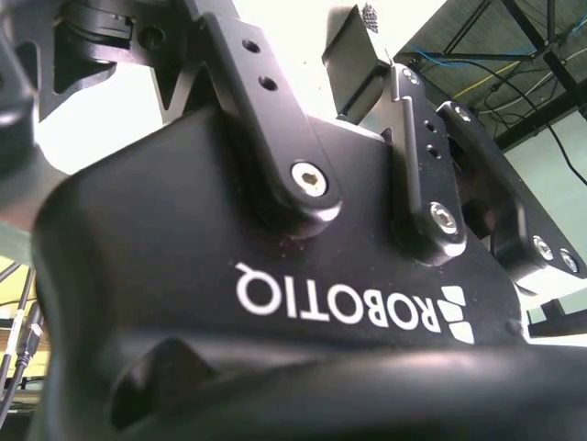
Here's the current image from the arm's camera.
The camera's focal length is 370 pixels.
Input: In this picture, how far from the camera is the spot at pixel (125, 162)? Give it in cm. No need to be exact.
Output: ~7 cm
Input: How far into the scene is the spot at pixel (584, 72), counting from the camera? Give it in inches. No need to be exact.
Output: ~58 in
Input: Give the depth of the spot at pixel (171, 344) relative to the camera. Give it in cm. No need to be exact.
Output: ~5 cm
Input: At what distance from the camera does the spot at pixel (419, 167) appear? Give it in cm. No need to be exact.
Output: ~10 cm
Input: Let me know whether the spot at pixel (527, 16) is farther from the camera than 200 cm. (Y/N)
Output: N
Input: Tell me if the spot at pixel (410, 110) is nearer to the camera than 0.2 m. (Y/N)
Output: Y
